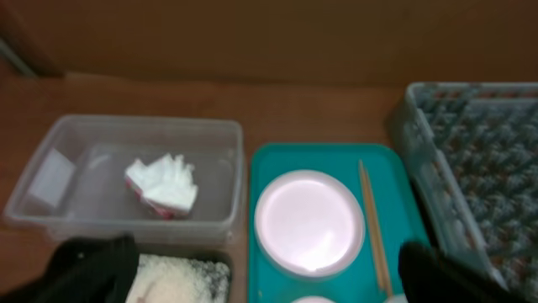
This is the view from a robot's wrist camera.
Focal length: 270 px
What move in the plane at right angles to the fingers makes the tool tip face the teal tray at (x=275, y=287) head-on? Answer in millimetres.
right 9 millimeters; down 306 millimeters
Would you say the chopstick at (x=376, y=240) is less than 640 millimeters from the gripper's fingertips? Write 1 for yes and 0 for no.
1
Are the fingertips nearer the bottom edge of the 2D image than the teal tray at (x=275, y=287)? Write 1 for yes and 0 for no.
0
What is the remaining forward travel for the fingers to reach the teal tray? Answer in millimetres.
220 millimeters
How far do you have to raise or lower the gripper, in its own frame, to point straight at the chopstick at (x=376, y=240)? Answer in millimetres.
down 273 millimeters
